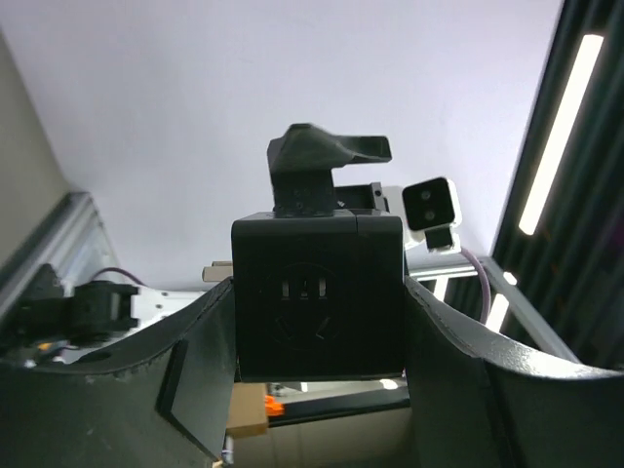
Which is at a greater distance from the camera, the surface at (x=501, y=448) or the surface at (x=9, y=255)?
surface at (x=9, y=255)

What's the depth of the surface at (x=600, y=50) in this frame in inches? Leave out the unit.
71.1

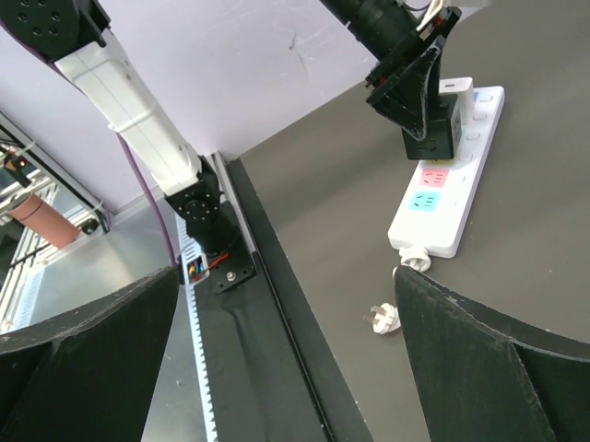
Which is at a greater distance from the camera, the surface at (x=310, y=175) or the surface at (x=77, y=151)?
surface at (x=77, y=151)

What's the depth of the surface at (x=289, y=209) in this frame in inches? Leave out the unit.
23.7

